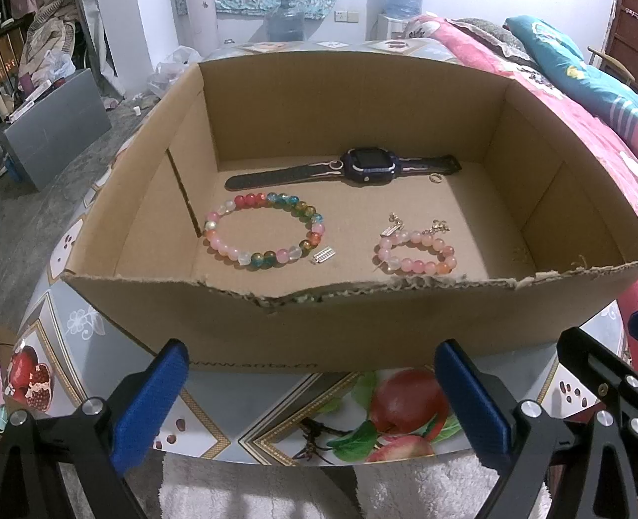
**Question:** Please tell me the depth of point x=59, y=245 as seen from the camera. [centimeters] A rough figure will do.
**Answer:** About 23 cm.

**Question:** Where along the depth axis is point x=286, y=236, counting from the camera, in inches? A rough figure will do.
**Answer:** About 9 in.

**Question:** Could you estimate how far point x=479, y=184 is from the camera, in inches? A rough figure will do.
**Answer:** About 11 in.

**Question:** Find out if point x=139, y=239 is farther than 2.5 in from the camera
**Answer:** Yep.

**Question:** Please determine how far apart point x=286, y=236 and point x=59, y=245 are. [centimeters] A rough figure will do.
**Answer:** About 24 cm.

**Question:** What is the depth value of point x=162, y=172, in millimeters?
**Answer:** About 161 mm.

